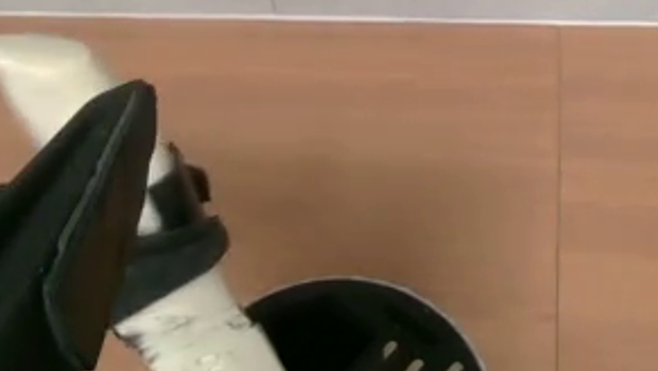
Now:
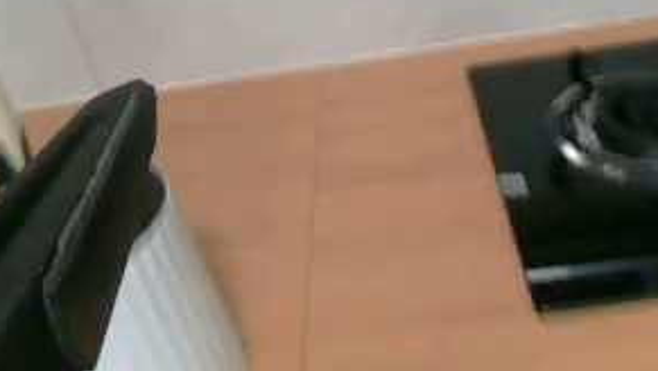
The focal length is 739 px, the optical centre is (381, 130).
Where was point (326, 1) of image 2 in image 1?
out of view
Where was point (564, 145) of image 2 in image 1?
out of view
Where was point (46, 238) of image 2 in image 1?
on the gripper
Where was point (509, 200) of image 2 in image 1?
out of view
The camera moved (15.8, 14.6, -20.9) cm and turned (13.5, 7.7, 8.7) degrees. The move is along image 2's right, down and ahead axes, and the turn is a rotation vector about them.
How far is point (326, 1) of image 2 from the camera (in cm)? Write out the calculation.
Same point in image 1: out of view, so can't triangulate
Depth by eye ~ 95.9 cm
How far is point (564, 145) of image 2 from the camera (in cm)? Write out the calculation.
Same point in image 1: out of view, so can't triangulate
Depth by eye ~ 75.2 cm
